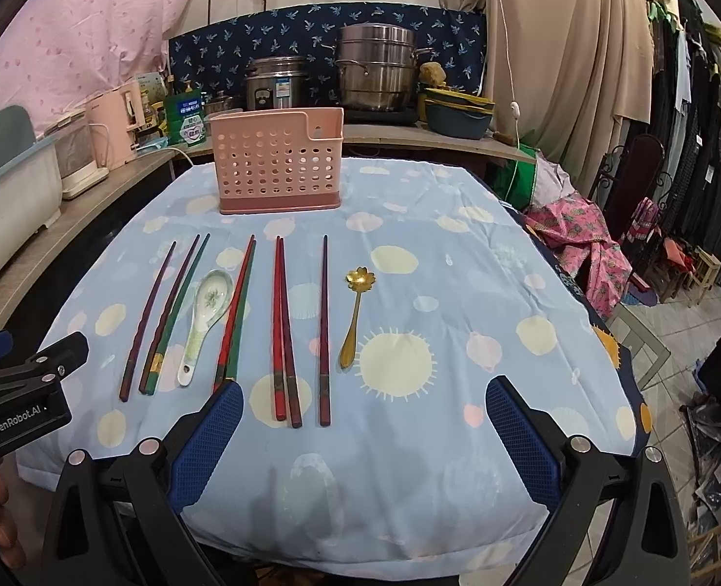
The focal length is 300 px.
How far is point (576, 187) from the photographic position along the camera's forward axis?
1055 mm

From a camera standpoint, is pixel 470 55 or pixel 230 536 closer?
pixel 230 536

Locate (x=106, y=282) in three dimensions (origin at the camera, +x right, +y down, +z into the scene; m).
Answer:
(-0.334, -0.016, 0.292)

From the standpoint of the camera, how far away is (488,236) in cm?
39.0

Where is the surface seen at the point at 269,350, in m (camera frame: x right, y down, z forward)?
(-0.076, 0.047, 0.239)

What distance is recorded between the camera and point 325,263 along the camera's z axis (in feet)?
1.063

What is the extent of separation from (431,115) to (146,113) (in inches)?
41.18

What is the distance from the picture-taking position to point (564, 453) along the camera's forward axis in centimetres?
6.2

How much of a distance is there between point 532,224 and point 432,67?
0.673 meters

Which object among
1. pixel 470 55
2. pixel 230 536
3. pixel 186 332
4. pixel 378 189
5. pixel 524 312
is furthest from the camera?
pixel 470 55

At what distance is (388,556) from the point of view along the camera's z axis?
127 millimetres

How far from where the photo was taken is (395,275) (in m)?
0.318

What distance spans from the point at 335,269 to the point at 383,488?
0.222m

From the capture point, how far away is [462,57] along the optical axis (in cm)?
91.8

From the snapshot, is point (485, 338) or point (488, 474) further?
point (485, 338)

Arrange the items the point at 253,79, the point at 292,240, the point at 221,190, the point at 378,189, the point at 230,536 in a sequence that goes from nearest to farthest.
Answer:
the point at 230,536 < the point at 292,240 < the point at 221,190 < the point at 378,189 < the point at 253,79

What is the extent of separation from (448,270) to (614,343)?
8.61 inches

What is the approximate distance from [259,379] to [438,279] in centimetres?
20.7

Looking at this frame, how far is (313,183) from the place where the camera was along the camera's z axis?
1.331 ft

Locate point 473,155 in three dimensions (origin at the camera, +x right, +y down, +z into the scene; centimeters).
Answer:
(36.0, -44.0, 84.8)

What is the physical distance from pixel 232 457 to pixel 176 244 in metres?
0.303

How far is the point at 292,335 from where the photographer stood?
25.3 cm

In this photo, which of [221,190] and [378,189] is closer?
[221,190]
